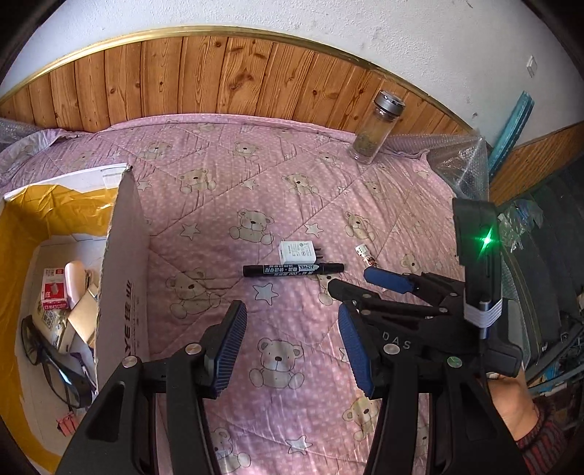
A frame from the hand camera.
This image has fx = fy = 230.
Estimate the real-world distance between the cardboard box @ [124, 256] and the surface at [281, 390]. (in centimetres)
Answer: Around 20.2 cm, point to point.
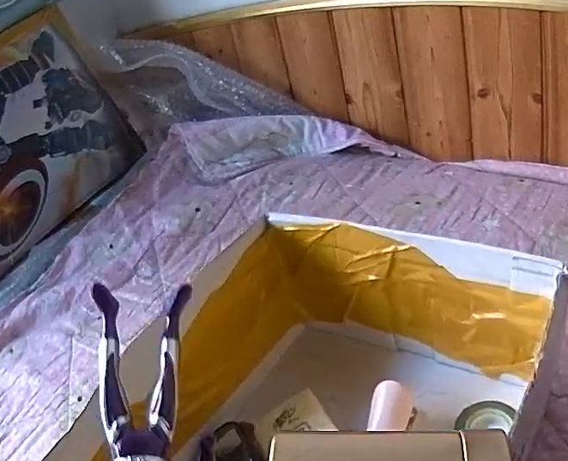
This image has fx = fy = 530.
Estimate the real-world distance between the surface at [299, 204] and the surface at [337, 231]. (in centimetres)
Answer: Around 28.8 cm, point to point.
